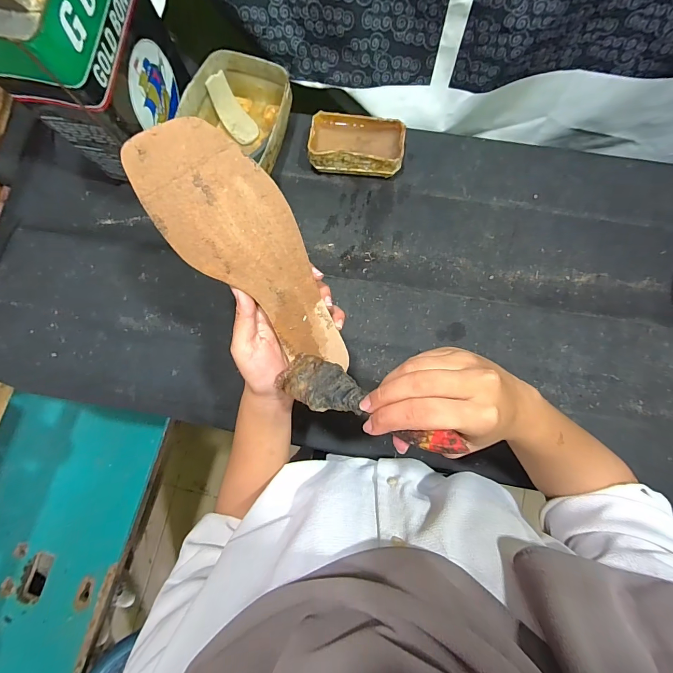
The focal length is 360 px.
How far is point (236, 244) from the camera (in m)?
0.270
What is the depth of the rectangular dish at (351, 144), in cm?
49.8
